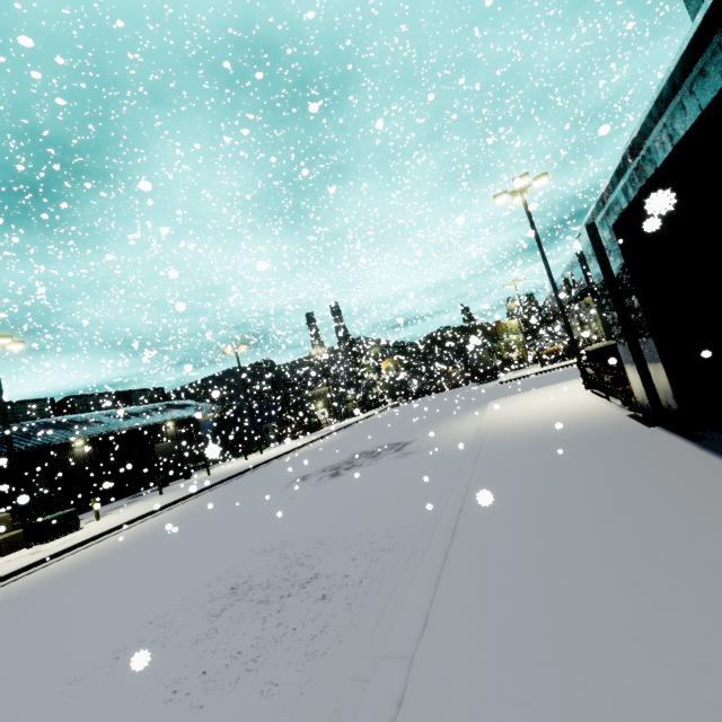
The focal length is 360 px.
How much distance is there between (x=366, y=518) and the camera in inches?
325

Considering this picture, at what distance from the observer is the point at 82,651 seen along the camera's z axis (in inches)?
230

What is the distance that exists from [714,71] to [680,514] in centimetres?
485

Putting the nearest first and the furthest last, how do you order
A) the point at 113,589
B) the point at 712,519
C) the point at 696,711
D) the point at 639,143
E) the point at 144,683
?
the point at 696,711
the point at 712,519
the point at 144,683
the point at 639,143
the point at 113,589

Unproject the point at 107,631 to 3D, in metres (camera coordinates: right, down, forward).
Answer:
(-4.43, 4.72, 6.31)

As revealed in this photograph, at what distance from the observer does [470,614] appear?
144 inches

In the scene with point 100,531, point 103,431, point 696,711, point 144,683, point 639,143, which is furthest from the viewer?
point 103,431

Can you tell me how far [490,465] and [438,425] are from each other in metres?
11.3

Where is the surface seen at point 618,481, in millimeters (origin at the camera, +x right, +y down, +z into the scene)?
(4111, 1916, 5758)

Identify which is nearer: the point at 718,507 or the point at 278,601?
the point at 718,507

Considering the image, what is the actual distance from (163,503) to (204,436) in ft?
92.1

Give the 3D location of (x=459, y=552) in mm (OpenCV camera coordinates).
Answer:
(1357, 2628, 4961)

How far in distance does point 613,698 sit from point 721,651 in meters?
0.88

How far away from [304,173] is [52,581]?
44.3 ft

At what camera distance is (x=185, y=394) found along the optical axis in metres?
45.7

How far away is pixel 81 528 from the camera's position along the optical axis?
1769 cm

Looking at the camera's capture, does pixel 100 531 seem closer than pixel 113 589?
No

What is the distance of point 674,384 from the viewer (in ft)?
23.4

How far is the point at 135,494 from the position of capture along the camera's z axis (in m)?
29.7

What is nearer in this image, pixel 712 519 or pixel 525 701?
pixel 525 701

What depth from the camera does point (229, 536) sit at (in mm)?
10016

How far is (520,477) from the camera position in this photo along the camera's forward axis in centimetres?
720

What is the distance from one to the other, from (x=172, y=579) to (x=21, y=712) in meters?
3.31
